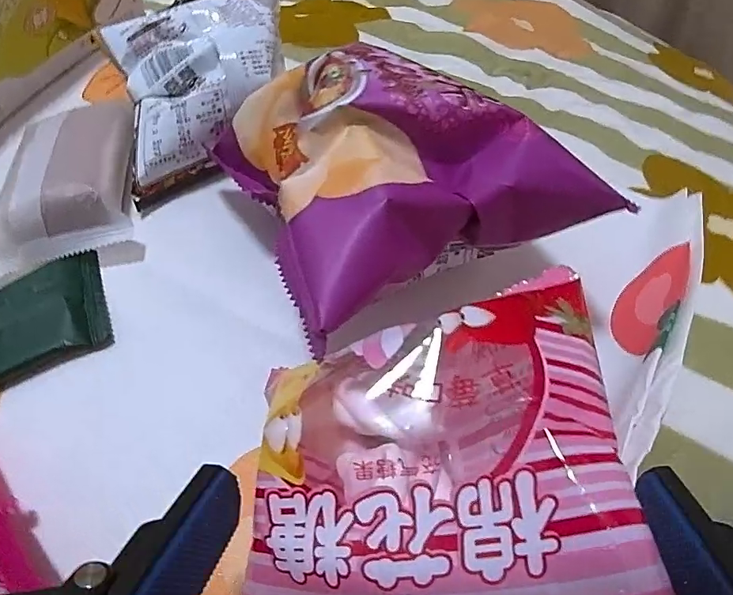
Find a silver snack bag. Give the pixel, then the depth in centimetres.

(x=194, y=50), 20.7 centimetres

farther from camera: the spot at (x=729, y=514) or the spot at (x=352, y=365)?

The spot at (x=729, y=514)

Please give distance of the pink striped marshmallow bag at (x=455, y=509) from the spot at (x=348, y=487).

2.3 centimetres

